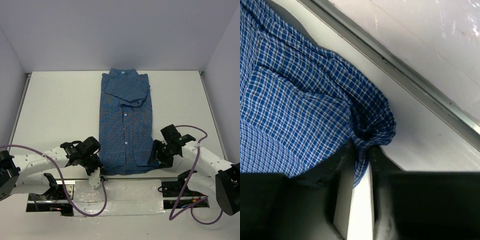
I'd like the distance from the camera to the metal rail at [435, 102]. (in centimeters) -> I'd estimate 12.9 centimeters.
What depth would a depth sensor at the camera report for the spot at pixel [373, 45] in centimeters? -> 13.2 centimeters from the camera.
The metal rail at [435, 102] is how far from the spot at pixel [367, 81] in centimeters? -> Just about 5.0 centimeters.
